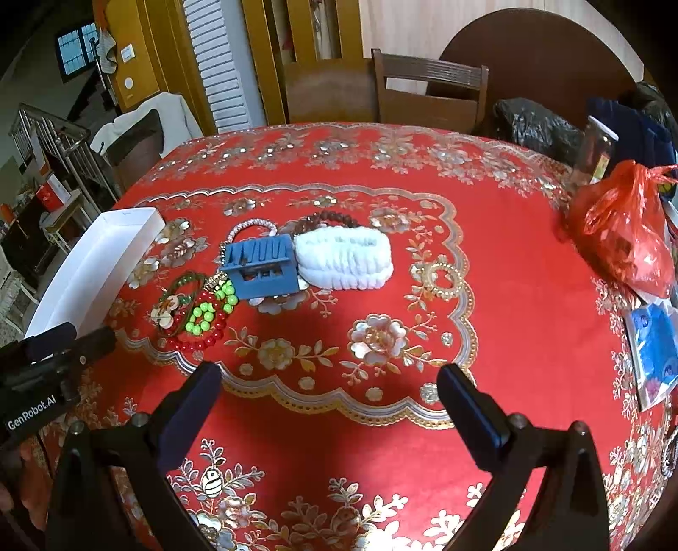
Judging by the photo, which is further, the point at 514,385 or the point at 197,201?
the point at 197,201

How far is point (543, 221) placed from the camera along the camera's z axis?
0.887 ft

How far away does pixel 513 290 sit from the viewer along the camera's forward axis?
0.707 feet

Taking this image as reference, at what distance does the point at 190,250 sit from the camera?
291mm

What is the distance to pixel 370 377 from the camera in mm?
188

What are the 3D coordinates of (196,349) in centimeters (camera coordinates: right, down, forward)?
(-12.0, 5.5, 21.2)

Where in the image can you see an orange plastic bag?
(623, 237)

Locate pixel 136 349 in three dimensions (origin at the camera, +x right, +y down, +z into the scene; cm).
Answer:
(-20.3, 6.3, 21.6)

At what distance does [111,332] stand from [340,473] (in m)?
0.187

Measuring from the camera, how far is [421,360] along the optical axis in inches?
7.51

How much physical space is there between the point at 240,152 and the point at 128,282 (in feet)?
1.088

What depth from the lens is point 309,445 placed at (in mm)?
162

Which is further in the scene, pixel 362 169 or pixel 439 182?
pixel 362 169

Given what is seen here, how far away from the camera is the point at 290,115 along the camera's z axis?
0.846 meters

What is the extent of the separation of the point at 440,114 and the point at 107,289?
38.07 inches

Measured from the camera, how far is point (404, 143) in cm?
41.0

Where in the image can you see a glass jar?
(596, 148)

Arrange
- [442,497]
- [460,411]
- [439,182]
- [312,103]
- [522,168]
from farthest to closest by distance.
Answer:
[312,103], [522,168], [439,182], [442,497], [460,411]

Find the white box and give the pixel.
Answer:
(89, 271)

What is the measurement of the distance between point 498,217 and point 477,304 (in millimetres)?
154
